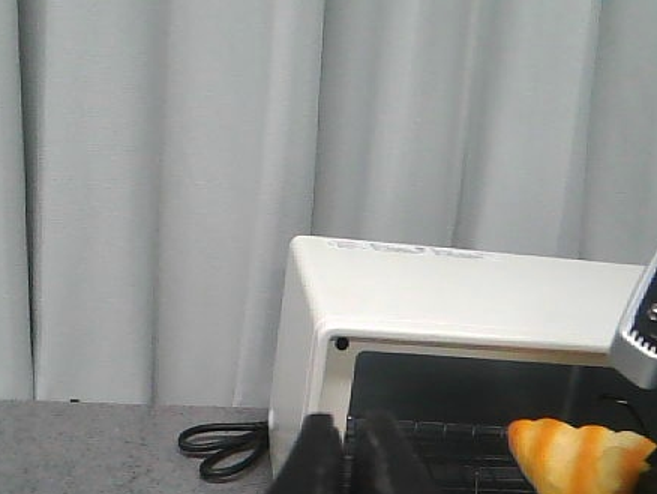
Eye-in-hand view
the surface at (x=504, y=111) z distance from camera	71 cm
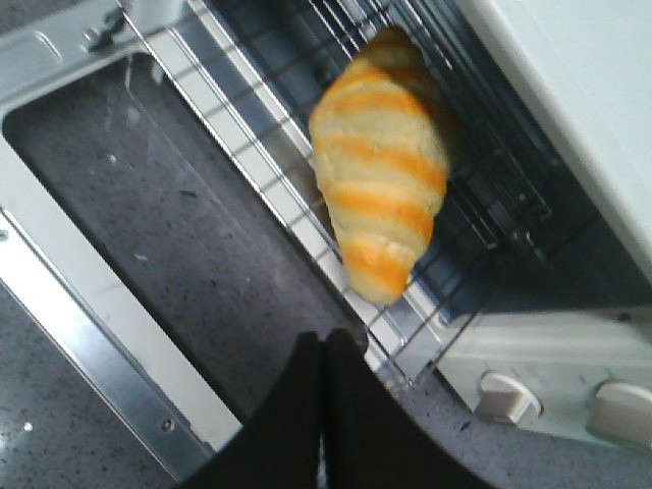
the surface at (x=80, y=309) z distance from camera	24 cm
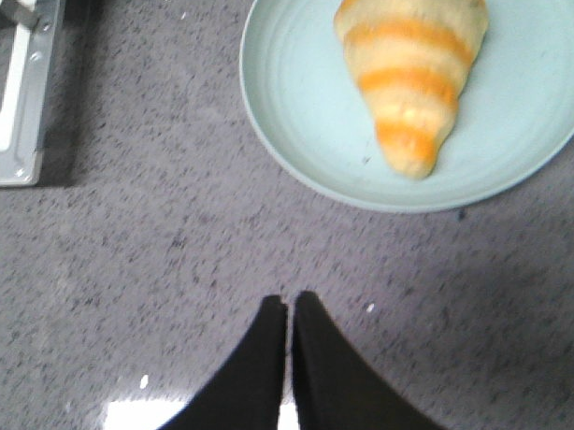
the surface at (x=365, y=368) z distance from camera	8 cm
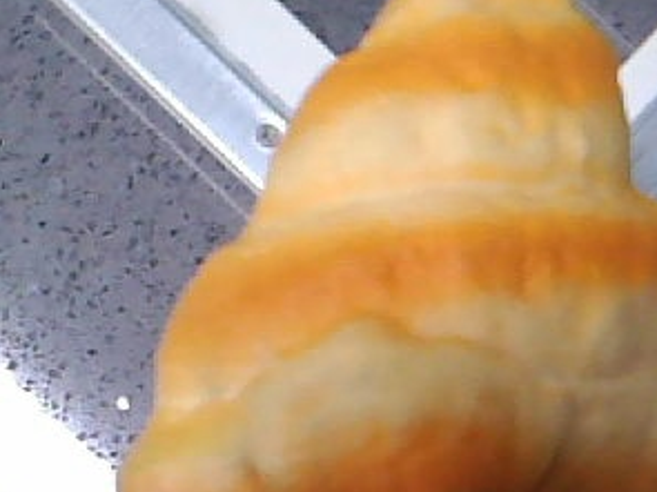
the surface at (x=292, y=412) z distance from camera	11 cm
